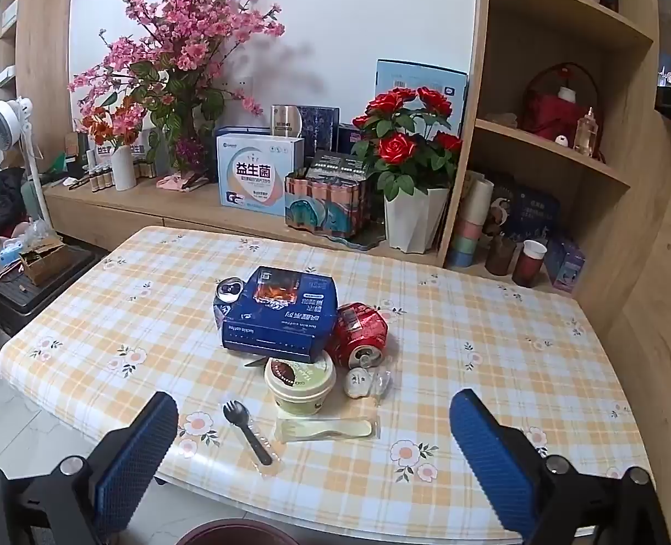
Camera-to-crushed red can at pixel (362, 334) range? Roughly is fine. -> About 0.50 m.
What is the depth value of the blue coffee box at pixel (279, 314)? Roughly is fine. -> About 0.46 m.
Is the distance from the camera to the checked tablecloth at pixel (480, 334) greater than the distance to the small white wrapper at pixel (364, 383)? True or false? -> True.
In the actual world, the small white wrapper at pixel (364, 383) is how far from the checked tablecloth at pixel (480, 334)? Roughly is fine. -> About 0.27 m.
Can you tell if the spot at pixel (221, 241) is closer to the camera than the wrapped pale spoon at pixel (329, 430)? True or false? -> False.
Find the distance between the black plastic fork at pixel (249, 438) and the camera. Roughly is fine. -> About 0.37 m.
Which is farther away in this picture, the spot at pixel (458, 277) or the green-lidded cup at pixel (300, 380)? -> The spot at pixel (458, 277).
